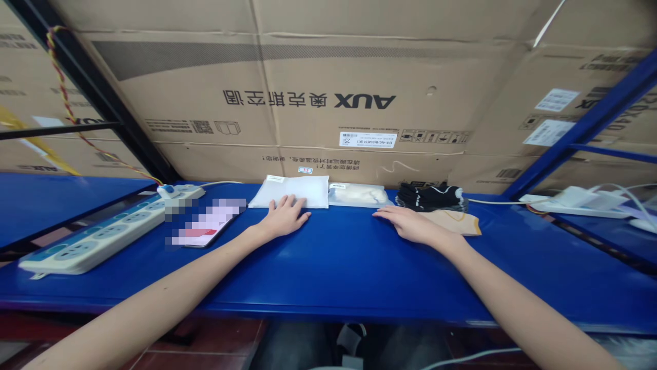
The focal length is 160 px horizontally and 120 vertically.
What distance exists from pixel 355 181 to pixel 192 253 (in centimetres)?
44.6

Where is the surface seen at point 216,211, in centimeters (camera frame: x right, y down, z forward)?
(-36.7, 10.8, 51.6)

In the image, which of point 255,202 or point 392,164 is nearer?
point 255,202

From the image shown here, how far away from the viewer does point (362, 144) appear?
437 millimetres

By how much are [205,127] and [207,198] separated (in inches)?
10.35

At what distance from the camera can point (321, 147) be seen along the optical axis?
17.81 inches

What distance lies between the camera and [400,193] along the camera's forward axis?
449mm

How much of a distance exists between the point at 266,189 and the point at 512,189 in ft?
2.58

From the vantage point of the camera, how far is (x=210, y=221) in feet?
1.63

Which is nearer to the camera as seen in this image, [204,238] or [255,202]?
[204,238]

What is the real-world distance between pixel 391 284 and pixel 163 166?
75.2cm

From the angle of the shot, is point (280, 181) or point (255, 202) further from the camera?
point (280, 181)

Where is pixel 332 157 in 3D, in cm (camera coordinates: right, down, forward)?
(-0.5, -10.5, 47.7)

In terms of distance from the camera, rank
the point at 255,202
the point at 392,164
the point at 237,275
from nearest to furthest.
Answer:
the point at 237,275 → the point at 255,202 → the point at 392,164

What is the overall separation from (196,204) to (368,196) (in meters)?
0.50

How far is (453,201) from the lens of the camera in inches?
17.84

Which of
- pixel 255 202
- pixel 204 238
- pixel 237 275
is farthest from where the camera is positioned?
pixel 255 202

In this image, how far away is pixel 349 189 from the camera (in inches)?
19.04

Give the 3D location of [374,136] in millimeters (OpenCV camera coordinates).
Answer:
(104, -165, 422)

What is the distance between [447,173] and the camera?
519 mm

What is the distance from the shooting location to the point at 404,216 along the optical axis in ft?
1.06

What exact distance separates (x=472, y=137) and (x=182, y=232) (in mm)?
736

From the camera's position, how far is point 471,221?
0.38m
